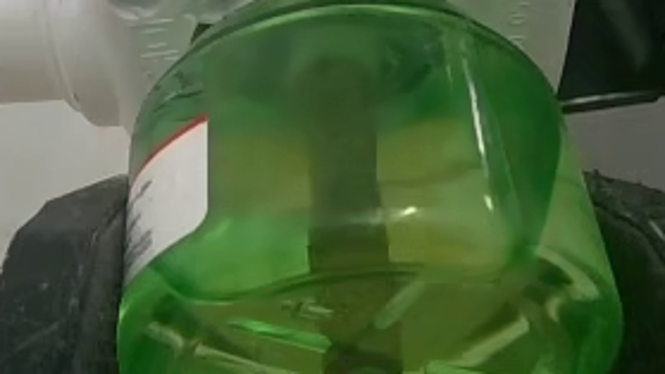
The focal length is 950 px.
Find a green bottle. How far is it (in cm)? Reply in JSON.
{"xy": [370, 287], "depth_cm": 6.8}
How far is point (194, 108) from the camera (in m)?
0.078
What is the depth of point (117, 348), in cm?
7.4
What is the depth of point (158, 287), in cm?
7.0
